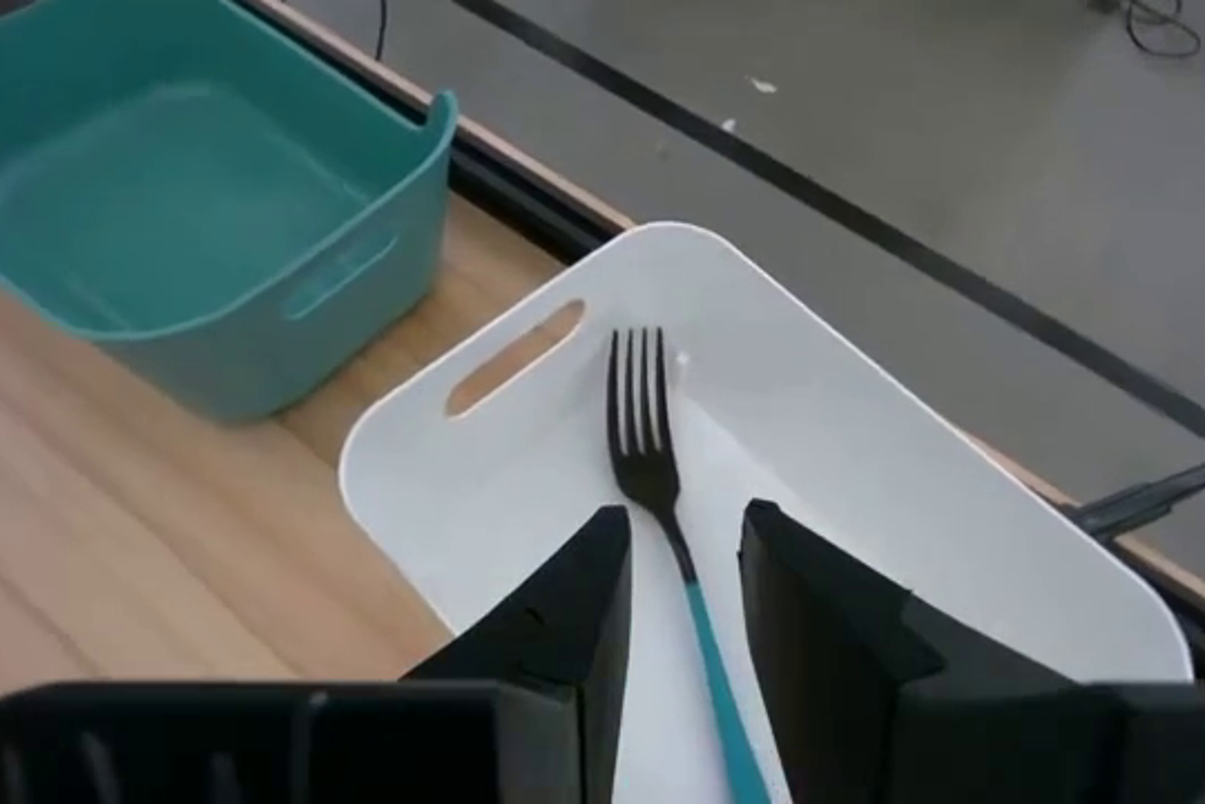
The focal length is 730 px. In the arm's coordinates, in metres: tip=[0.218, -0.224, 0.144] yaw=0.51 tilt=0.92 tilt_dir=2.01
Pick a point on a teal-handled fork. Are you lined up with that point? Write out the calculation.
Teal-handled fork: at (650, 436)
Spot straight below the gripper: (617, 701)
Offset right in the image ≈ 0.010 m
Offset up in the image ≈ 0.090 m
Image right, in the arm's axes = (cos(yaw), sin(yaw)) = (cos(0.51), sin(0.51)) = (0.873, 0.488)
Image up, in the arm's axes = (-sin(yaw), cos(yaw)) = (-0.488, 0.873)
Move = offset right × image right + offset up × image up = 0.010 × (0.873, 0.488) + 0.090 × (-0.488, 0.873) = (-0.035, 0.083) m
New position = tip + move = (0.218, -0.224) + (-0.035, 0.083) = (0.183, -0.141) m
Length of the move = √((-0.035)² + 0.083²) = 0.090 m
Lined up (within 0.02 m)? 0.090 ≥ 0.02, so no
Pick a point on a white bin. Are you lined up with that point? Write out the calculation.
White bin: at (898, 472)
Spot straight below the gripper: (617, 701)
Offset right in the image ≈ 0.083 m
Offset up in the image ≈ 0.059 m
Image right, in the arm's axes = (cos(yaw), sin(yaw)) = (cos(0.51), sin(0.51)) = (0.873, 0.488)
Image up, in the arm's axes = (-sin(yaw), cos(yaw)) = (-0.488, 0.873)
Move = offset right × image right + offset up × image up = 0.083 × (0.873, 0.488) + 0.059 × (-0.488, 0.873) = (0.044, 0.092) m
New position = tip + move = (0.218, -0.224) + (0.044, 0.092) = (0.262, -0.132) m
Length of the move = √(0.044² + 0.092²) = 0.102 m
Lined up (within 0.02 m)? 0.102 ≥ 0.02, so no
